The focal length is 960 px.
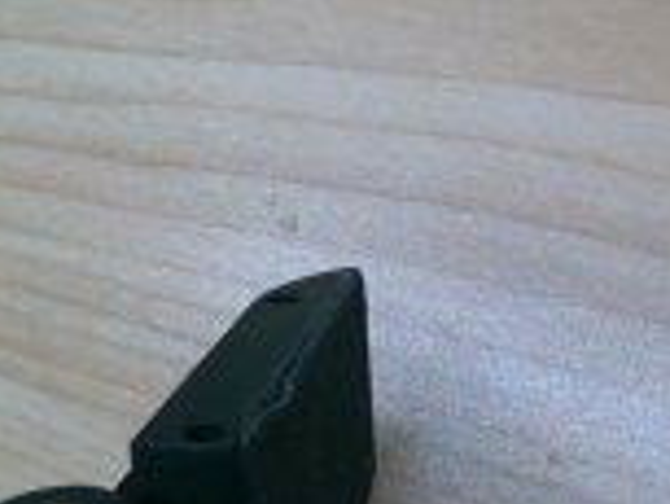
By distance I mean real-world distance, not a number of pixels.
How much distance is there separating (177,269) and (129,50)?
0.04 meters

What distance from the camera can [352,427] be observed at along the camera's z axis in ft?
0.28

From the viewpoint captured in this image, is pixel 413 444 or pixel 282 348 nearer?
pixel 282 348

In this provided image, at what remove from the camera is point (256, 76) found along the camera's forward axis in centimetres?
14.2

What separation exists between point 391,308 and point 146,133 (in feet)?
0.15

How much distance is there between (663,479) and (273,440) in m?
0.05

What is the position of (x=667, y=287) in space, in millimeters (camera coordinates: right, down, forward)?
(40, 4, 111)

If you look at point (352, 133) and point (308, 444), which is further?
point (352, 133)

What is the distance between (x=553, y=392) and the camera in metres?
0.11

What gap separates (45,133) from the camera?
0.14 metres

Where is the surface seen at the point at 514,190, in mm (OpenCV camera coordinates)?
(23, -8, 123)

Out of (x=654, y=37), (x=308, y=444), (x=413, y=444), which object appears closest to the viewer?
(x=308, y=444)

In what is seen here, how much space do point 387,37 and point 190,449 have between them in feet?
0.29

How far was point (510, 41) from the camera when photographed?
0.14 metres

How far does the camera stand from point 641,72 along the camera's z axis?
0.13 metres

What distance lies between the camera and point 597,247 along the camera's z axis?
4.57 inches

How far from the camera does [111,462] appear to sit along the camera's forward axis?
0.11m

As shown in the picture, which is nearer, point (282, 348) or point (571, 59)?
point (282, 348)

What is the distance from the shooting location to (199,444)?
0.07m

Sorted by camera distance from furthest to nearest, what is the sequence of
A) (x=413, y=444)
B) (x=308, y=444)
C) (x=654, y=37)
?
(x=654, y=37) > (x=413, y=444) > (x=308, y=444)

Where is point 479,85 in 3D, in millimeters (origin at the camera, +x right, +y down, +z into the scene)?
(20, -23, 134)

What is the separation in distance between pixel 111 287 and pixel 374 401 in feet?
0.12

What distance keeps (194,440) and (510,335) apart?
2.08 inches
